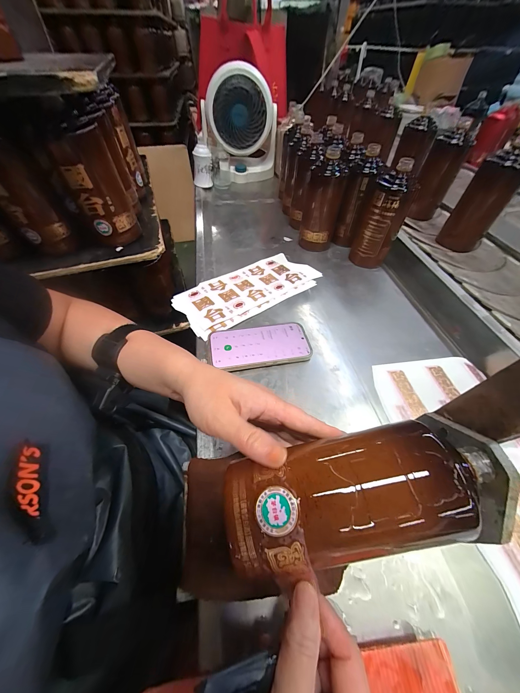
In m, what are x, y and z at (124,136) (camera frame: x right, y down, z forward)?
(-0.265, -0.409, 0.462)

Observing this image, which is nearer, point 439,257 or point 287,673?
point 287,673

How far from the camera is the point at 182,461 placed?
14.65 inches

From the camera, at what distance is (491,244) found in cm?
54.5

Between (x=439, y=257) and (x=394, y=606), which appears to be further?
(x=439, y=257)

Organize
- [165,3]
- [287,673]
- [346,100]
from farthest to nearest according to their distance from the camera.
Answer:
[165,3] > [346,100] > [287,673]

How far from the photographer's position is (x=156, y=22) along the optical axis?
1.01 metres

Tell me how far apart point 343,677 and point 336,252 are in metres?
0.63

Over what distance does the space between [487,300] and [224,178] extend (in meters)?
0.78

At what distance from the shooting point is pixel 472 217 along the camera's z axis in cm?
49.5

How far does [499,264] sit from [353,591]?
0.65m

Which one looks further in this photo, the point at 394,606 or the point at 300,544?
the point at 394,606

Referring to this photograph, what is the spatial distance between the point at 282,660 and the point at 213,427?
0.465 ft

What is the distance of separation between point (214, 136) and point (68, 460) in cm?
91.0

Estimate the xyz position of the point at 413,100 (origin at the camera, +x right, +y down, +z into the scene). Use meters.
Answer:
(0.791, -1.270, 1.222)

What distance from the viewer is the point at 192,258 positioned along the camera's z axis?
1.80m

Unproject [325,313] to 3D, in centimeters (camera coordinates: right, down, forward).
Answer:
(12.3, -6.2, 44.2)

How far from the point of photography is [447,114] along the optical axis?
1104 millimetres

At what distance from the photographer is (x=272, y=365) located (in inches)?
14.19

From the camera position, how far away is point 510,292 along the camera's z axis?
0.45 m

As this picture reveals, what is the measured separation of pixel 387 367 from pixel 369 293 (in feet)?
0.59

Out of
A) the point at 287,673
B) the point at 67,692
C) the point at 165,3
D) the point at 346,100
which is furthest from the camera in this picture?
the point at 165,3

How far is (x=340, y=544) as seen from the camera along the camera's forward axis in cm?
16.3
